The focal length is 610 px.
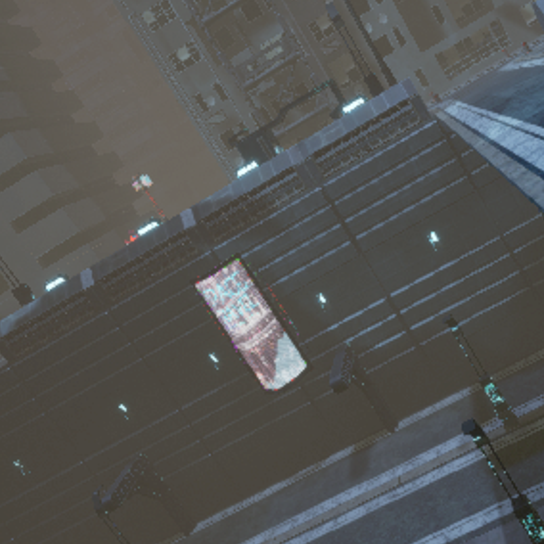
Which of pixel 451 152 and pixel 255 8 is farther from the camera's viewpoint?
pixel 255 8

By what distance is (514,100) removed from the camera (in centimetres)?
1529

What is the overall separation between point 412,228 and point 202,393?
13.5 metres

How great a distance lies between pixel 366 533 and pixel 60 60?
216 feet

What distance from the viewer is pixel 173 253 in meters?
30.2

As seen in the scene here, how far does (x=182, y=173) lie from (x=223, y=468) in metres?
50.4

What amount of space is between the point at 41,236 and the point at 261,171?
24140mm

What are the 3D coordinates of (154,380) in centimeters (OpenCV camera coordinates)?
(-543, 520, 3228)

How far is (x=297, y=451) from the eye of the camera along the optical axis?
105 feet

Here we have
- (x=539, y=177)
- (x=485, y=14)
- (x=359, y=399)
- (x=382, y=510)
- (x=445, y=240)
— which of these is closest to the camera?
(x=539, y=177)

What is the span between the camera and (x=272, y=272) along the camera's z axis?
2910 cm

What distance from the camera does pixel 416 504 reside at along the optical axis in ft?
77.7

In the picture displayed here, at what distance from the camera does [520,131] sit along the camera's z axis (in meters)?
10.9

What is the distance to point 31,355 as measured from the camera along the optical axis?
33.0m

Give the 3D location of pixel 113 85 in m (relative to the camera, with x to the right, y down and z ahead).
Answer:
(-17.25, -21.60, 73.05)

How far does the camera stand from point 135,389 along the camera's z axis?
32657 mm

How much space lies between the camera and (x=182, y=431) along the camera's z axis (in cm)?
3259

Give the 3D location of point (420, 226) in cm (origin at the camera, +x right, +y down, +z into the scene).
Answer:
(692, -211, 2719)

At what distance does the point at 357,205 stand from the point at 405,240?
8.98 feet

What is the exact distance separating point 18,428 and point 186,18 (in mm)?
25156

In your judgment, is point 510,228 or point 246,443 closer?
point 510,228

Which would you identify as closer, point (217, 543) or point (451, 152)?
point (451, 152)

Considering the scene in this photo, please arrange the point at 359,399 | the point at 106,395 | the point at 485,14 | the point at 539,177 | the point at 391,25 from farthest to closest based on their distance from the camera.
the point at 485,14, the point at 391,25, the point at 106,395, the point at 359,399, the point at 539,177
